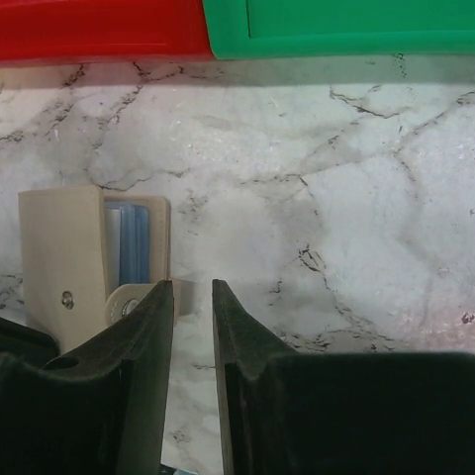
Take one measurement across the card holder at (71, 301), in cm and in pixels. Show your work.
Physical size ≈ 7.7 cm
Edge pixels: (23, 271), (168, 263)
Size in the image = √((168 − 23)² + (271 − 263)²) = 145 px
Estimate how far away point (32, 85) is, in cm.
21.1
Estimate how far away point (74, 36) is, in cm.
15.9
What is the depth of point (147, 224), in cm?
19.4
